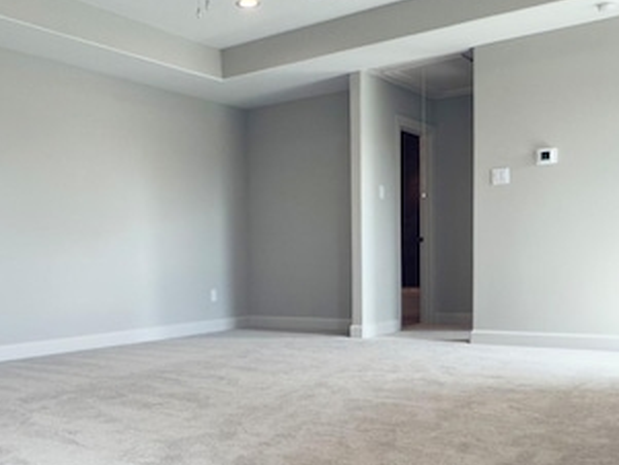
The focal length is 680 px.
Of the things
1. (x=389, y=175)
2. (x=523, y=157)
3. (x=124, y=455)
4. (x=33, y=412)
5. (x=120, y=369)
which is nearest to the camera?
(x=124, y=455)

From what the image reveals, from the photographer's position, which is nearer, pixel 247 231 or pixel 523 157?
pixel 523 157

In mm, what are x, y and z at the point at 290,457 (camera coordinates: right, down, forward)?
(-71, 843, 2482)

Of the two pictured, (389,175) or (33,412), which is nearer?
(33,412)

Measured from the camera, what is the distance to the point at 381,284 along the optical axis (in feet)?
22.5

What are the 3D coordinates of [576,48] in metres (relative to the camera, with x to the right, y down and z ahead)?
(1.96, -1.34, 5.66)

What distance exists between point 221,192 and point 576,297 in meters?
3.62

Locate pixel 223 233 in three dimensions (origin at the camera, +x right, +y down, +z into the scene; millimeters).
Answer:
(-951, 24, 7359)

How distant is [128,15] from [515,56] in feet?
10.1

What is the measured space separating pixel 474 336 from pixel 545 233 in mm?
1000

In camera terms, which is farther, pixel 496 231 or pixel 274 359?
pixel 496 231

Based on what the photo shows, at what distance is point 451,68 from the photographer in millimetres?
6944

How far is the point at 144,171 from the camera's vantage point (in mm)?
6447

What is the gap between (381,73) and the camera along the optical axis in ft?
22.1

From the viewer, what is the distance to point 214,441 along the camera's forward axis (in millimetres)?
2682

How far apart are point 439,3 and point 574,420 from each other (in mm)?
3346

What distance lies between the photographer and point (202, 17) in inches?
218

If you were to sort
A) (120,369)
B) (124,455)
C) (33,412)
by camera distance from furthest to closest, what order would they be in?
(120,369), (33,412), (124,455)

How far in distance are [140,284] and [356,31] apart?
2.89m

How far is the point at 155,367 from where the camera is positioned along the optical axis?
180 inches

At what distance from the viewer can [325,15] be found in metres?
5.73

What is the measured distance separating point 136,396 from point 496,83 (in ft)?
13.0

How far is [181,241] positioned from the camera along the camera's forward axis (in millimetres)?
6825
